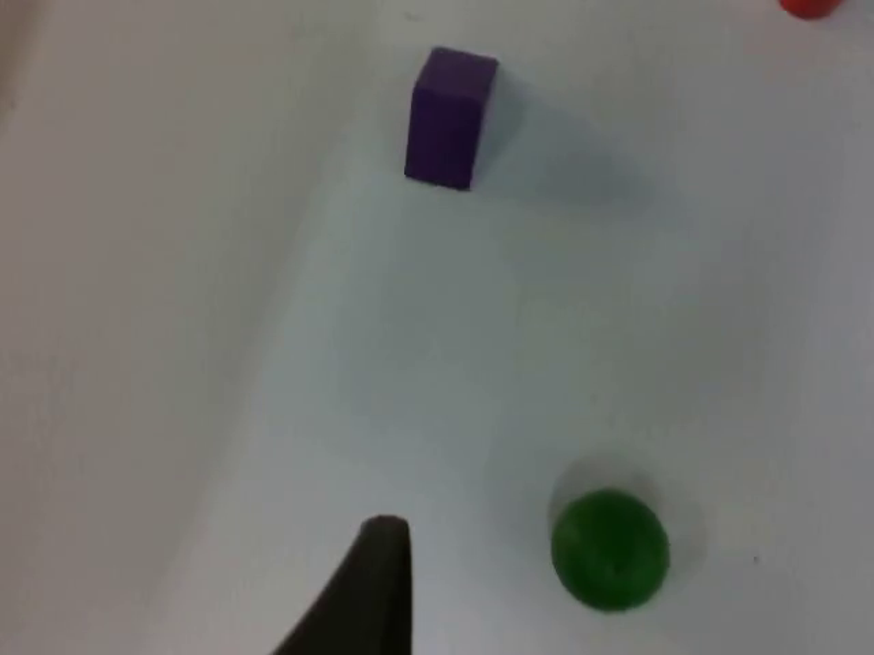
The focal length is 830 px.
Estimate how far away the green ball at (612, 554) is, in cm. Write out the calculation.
True size ≈ 4.4 cm
Endpoints: (583, 496), (638, 606)
Size in the image = sqrt((638 - 583)^2 + (606 - 496)^2) = 123 px
Distance = focal length * true size / size in the image = 830 * 4.4 / 123 = 29.7 cm
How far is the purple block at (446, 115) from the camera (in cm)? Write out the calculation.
True size ≈ 5.6 cm
Endpoints: (431, 183), (461, 51)
Size in the image = sqrt((461 - 431)^2 + (183 - 51)^2) = 135 px
Distance = focal length * true size / size in the image = 830 * 5.6 / 135 = 34.4 cm
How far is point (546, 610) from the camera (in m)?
0.342
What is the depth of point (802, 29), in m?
0.360
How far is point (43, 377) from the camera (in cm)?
36.0
